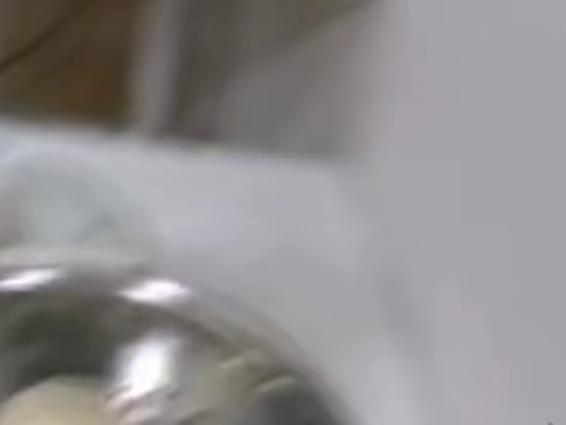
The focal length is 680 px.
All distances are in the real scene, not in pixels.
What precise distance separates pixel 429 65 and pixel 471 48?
8.1cm

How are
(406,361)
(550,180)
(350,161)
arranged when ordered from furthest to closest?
(350,161), (406,361), (550,180)

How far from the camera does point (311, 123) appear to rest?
1.055m

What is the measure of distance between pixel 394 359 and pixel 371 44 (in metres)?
0.410

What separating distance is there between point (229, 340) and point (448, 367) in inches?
12.27

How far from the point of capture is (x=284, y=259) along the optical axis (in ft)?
2.396

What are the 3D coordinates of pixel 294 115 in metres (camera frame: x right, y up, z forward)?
(0.024, 0.155, 1.135)

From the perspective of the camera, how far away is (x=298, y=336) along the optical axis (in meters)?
0.661

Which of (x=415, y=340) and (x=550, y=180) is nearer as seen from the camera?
(x=550, y=180)

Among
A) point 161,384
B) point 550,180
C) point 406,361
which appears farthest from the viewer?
point 406,361

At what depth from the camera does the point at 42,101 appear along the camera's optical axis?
5.469ft

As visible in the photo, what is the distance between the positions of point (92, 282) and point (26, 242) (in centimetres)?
29.4

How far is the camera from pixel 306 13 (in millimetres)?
1110

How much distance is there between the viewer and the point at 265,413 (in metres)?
0.373

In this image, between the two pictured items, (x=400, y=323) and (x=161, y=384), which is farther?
(x=400, y=323)

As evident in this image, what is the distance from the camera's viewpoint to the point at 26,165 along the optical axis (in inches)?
29.04

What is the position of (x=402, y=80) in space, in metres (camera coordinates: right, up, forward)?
(0.139, 0.149, 0.779)

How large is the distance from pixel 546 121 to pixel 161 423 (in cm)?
36.7

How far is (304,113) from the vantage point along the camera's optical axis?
42.51 inches

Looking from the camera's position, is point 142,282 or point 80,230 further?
point 80,230

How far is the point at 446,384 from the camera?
629 mm

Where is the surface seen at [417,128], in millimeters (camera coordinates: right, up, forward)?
(147, 91, 736)

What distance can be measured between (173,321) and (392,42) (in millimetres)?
527
